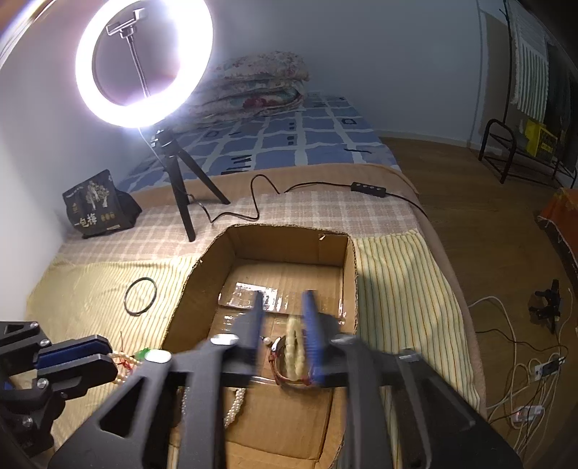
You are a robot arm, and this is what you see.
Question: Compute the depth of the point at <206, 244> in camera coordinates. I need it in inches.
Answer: It's 14.1 inches away.

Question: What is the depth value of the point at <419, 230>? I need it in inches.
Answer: Its depth is about 12.2 inches.

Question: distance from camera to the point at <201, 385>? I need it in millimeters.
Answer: Around 55 millimeters.

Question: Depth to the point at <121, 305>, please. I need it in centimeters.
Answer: Depth: 28.7 centimeters.

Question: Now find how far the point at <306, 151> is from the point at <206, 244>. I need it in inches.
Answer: 15.7 inches

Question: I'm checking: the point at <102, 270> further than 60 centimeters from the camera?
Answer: No.

